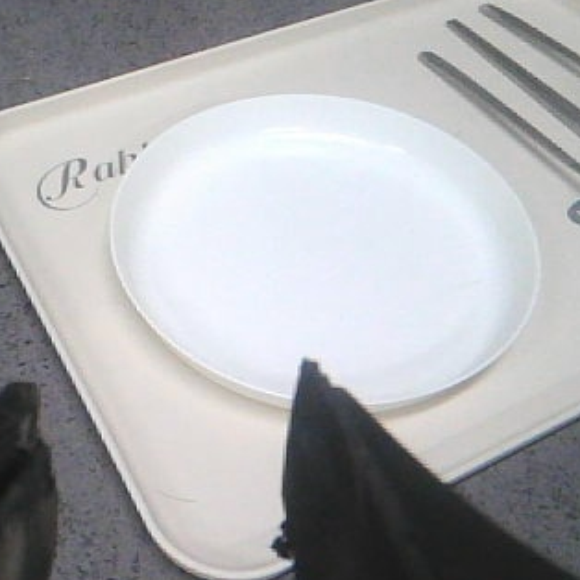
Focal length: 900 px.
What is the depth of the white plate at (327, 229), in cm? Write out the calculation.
Real size ≈ 18.3 cm
Edges: (112, 243), (539, 257)
Size in pixels = √((539 - 112)² + (257 - 243)²) = 427 px
Depth = focal length · real size / size in pixels = 900 · 18.3 / 427 = 38.6 cm
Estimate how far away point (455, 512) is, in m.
0.086
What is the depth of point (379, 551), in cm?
8.7
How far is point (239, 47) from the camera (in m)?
0.500
